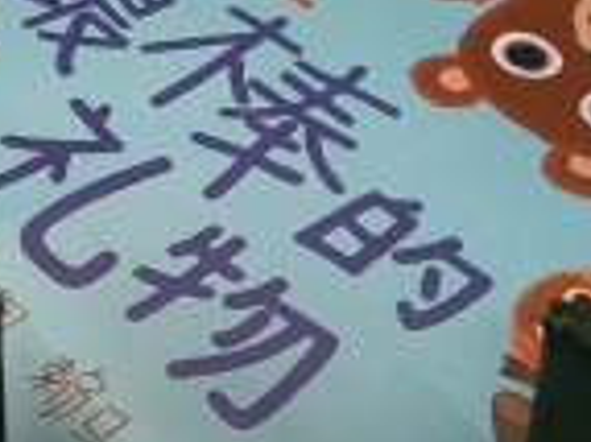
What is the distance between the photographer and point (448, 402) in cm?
11.3

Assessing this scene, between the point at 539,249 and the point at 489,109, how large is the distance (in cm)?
2.9

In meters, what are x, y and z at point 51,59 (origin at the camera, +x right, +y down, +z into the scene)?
(-0.041, -0.027, 0.148)

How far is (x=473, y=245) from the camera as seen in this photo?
131 mm

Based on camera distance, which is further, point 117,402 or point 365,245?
point 365,245

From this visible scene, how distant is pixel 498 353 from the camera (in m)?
0.119

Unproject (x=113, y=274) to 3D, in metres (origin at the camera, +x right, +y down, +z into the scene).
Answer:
(-0.025, 0.007, 0.121)

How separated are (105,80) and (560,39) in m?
0.078

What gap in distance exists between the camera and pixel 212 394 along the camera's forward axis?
0.362 ft

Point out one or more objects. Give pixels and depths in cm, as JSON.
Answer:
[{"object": "picture book", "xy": [175, 171], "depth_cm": 13.4}]

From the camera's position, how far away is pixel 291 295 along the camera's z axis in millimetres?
122

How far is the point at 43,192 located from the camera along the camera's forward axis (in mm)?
129

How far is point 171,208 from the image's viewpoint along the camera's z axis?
0.424 feet

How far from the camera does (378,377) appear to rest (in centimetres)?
11.5

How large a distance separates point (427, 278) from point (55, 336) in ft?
0.167

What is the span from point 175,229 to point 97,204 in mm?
12

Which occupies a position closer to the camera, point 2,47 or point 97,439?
point 97,439

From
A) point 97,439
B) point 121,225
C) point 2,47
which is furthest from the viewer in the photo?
point 2,47
